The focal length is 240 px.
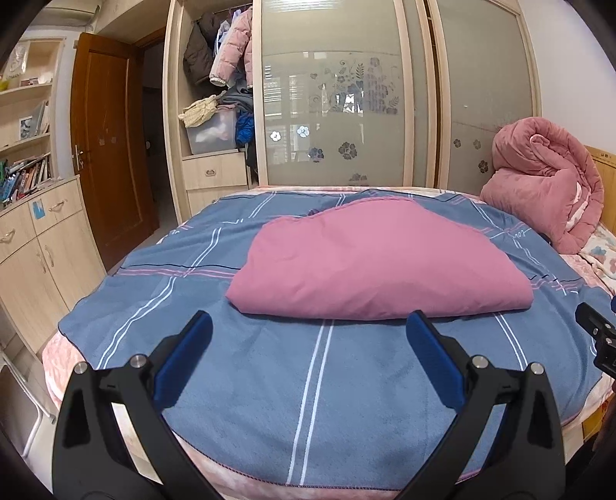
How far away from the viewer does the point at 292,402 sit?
218mm

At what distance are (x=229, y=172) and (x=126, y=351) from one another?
3.965 feet

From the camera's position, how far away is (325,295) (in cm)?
32.6

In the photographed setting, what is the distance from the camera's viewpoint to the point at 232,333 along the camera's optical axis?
1.000 feet

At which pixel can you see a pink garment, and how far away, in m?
(377, 261), 0.354 m

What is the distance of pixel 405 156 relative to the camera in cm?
111.6

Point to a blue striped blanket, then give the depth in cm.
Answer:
(292, 392), 23.0 cm

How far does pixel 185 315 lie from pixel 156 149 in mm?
3933

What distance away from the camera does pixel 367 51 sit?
0.88 metres

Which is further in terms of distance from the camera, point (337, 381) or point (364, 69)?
point (364, 69)

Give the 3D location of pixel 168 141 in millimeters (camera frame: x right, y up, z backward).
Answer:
(-835, 619, -1133)

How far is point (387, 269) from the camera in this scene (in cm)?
34.0

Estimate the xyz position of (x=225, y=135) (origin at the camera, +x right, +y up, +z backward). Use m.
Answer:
(-0.484, 0.632, -1.209)

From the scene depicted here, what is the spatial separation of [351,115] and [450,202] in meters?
0.64

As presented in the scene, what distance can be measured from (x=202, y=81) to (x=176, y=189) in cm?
69.2

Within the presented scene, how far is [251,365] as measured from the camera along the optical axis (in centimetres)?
26.2

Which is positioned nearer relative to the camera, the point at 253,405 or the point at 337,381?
the point at 253,405

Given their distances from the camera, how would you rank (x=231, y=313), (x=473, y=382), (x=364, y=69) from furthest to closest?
(x=364, y=69) > (x=231, y=313) > (x=473, y=382)

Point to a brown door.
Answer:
(111, 146)

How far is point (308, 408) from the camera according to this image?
21.2cm
